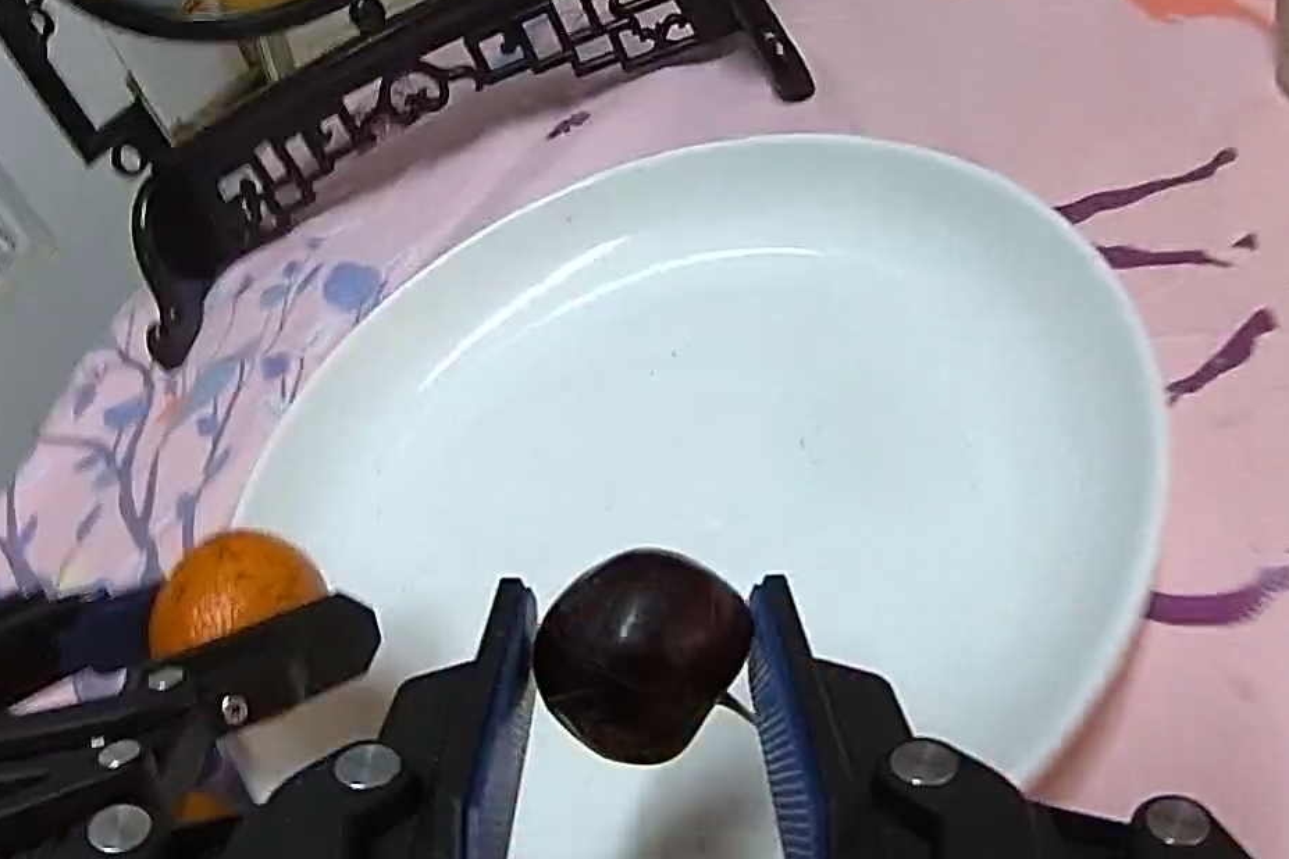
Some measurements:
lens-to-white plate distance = 236 mm.
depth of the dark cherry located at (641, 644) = 107 mm.
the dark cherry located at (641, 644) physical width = 25 mm.
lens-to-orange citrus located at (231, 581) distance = 162 mm.
